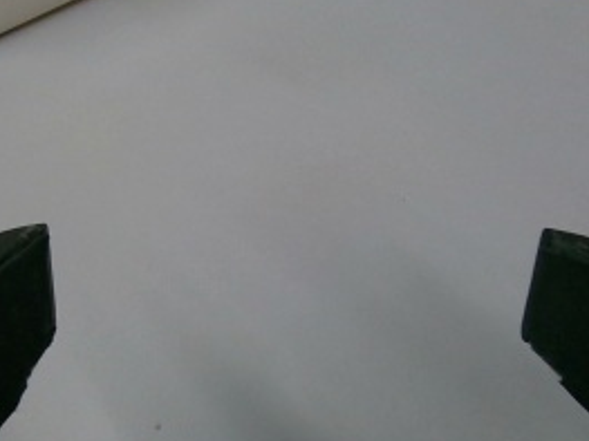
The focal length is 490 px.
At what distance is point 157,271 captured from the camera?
0.197 m

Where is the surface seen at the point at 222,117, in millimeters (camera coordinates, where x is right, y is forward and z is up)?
(-40, 262, 56)

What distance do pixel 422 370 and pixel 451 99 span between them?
15.0cm

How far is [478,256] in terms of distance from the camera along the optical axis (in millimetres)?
195

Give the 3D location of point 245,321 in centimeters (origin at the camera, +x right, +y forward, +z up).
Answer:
(-1.9, 18.1, -3.7)

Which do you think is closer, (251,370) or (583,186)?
(251,370)

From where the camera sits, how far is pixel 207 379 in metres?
0.167

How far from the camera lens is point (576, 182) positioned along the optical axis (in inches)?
8.54

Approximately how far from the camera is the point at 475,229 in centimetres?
20.4

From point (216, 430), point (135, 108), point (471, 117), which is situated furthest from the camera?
point (135, 108)

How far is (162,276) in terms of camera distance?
7.71 inches

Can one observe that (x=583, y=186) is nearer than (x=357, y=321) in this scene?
No

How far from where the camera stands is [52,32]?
0.340 metres

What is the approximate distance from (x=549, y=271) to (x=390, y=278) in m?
0.104

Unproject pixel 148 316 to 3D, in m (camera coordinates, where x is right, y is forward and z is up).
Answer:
(-0.056, 0.184, -0.037)

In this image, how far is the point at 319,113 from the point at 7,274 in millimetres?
208

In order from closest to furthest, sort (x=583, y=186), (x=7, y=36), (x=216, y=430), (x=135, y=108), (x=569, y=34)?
(x=216, y=430)
(x=583, y=186)
(x=135, y=108)
(x=569, y=34)
(x=7, y=36)

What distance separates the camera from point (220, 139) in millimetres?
250

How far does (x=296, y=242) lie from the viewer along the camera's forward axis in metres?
0.203

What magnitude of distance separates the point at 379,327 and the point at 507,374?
1.62 inches

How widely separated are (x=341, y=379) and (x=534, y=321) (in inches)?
3.40

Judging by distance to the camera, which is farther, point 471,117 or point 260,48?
point 260,48

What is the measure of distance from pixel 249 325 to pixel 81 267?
79 mm
